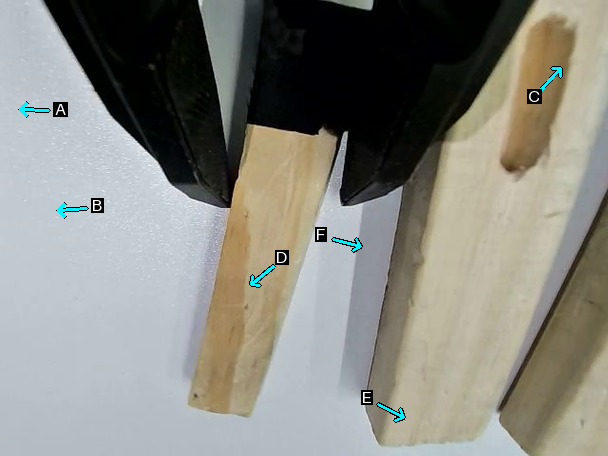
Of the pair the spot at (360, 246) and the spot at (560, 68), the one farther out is the spot at (360, 246).
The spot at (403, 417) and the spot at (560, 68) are 13.0 cm apart.
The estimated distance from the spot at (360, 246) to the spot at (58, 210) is 11.2 cm.
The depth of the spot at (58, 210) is 10.3 cm.
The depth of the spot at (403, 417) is 11.7 cm.
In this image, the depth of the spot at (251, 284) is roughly 10.2 cm.
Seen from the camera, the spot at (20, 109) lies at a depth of 9.2 cm.
